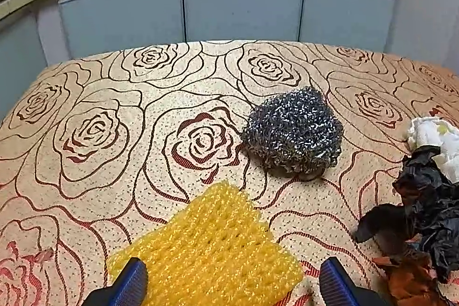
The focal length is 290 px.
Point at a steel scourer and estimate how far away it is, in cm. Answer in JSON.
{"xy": [295, 132], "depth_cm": 16.2}
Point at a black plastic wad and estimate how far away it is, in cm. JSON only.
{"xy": [452, 216], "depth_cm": 10.4}
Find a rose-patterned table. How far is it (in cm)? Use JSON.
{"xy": [91, 169], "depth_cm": 18.8}
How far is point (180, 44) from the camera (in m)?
0.33
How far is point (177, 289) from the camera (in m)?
0.12
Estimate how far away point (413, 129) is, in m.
0.20
